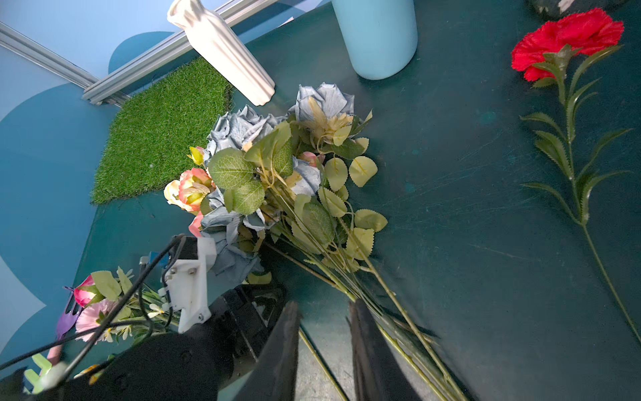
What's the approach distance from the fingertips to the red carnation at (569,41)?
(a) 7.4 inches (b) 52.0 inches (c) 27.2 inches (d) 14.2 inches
a
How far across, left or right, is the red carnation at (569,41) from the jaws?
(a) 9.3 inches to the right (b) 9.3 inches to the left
a
